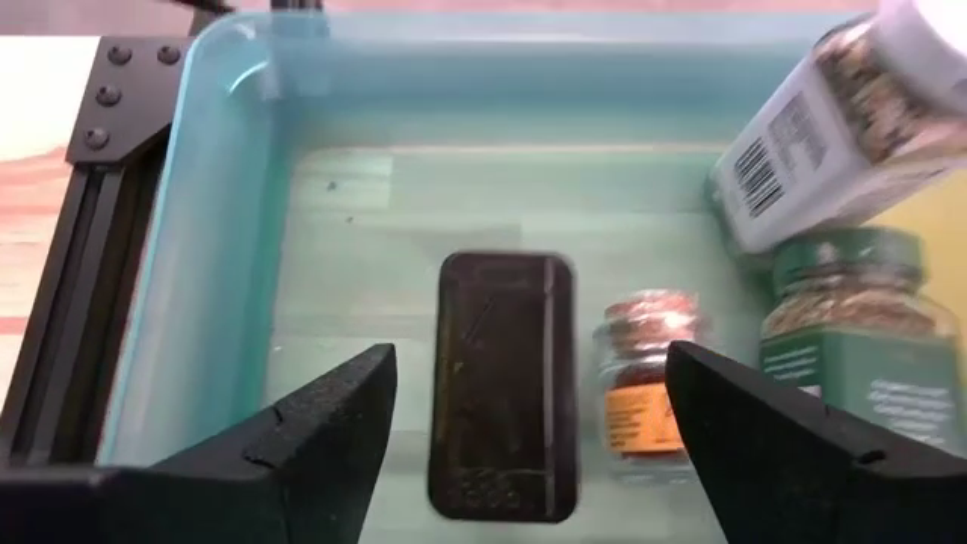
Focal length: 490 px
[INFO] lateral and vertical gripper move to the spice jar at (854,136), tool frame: Right by 8.8 cm / up by 4.6 cm
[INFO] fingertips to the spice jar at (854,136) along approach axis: 3.9 cm
